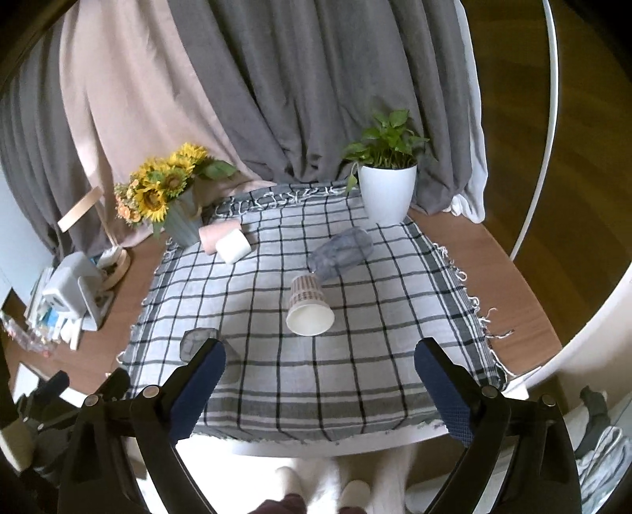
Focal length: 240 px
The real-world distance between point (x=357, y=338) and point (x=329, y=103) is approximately 51.9 cm.
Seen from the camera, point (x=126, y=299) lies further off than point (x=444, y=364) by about 43.5 cm.
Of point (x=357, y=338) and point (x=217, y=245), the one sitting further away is point (x=217, y=245).
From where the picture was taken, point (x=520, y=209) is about 38.5 cm away.
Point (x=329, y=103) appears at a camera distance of 48.2 cm.
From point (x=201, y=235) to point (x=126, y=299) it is 30.2 cm.
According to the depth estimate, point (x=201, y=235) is 53.5 cm from the camera.
